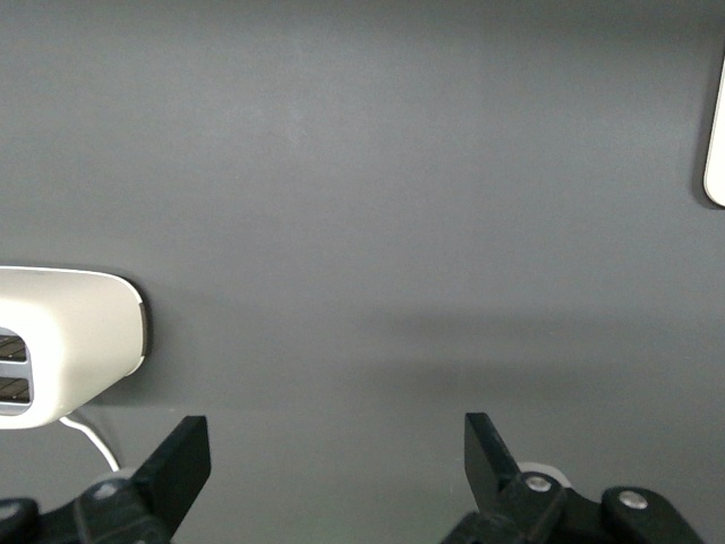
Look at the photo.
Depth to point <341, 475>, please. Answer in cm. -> 59.6 centimeters
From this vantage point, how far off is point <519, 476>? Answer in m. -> 0.111 meters
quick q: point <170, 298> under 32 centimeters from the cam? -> No
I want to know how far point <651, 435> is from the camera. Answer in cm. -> 57.1 centimeters
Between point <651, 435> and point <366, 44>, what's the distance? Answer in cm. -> 60.7 centimeters
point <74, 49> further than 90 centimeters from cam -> No
